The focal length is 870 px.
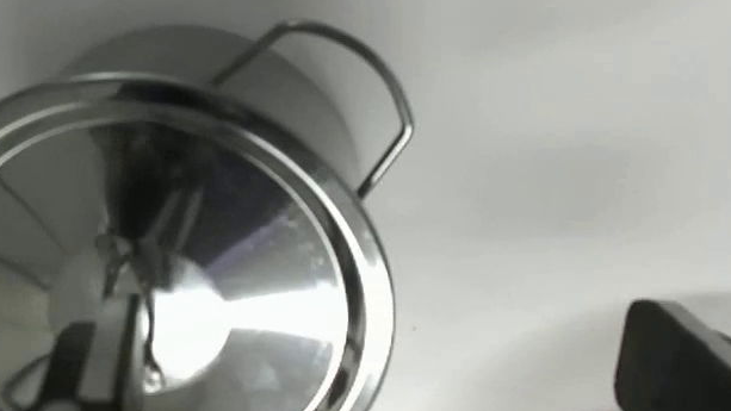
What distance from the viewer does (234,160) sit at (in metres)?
0.152

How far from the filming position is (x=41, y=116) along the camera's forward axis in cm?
14.9

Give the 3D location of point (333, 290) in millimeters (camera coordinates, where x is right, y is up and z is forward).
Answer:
(-6, -16, 161)

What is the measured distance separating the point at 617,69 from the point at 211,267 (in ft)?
0.383

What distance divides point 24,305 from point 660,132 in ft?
0.517

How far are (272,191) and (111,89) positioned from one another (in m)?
0.033

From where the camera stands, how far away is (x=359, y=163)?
23.0 centimetres

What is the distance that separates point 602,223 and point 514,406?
2.45 inches

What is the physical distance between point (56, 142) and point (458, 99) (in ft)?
0.354

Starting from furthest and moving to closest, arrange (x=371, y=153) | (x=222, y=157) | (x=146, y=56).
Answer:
(x=371, y=153), (x=146, y=56), (x=222, y=157)

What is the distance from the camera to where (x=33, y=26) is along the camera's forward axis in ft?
0.692

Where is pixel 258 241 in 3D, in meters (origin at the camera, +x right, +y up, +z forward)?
(-0.020, -0.006, 0.157)

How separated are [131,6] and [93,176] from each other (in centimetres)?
7.3

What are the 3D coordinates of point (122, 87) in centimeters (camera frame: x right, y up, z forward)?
(-4.2, 2.1, 14.8)

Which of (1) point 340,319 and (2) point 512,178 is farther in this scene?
(2) point 512,178

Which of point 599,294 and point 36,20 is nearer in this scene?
point 36,20

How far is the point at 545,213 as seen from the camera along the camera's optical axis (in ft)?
0.785

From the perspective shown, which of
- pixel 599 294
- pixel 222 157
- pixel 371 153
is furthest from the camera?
pixel 599 294

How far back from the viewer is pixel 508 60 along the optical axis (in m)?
0.221

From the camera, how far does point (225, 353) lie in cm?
16.3

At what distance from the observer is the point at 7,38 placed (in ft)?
0.696

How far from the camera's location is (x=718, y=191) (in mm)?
239

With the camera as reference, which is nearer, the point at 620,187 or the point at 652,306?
the point at 652,306
